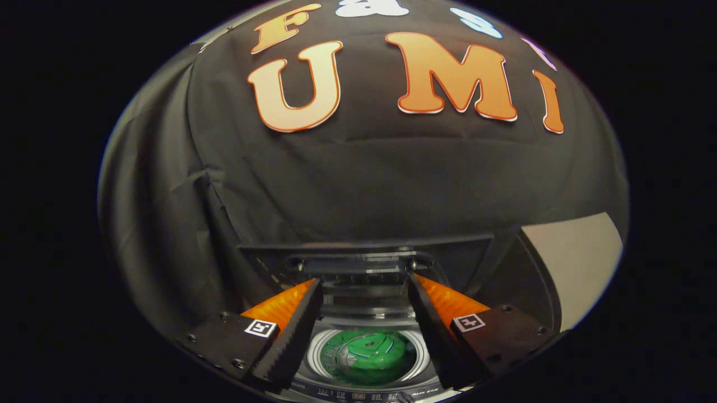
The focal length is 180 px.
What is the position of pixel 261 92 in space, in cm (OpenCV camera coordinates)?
(-31.6, -39.8, 38.0)

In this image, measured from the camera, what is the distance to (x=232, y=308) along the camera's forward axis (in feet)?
1.63

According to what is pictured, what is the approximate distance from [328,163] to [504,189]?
57.7cm

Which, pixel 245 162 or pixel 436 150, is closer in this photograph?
pixel 436 150

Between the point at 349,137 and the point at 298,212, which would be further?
the point at 298,212

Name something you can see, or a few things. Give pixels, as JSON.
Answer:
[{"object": "green garment", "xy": [372, 355]}, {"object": "top-loading washing machine", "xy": [364, 321]}]

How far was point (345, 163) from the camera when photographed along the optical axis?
1.638ft

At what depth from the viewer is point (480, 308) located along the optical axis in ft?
0.24

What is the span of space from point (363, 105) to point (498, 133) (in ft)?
1.29

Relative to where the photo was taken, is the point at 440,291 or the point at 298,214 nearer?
the point at 440,291

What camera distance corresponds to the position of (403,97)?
0.37 m

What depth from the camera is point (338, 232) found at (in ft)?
2.13

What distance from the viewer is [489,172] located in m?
0.44

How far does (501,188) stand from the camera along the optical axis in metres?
0.46

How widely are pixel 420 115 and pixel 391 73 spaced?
0.15 meters

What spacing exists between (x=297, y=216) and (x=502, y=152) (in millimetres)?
742

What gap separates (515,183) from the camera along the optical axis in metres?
0.44

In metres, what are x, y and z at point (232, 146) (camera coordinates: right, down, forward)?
(-0.466, -0.234, 0.482)
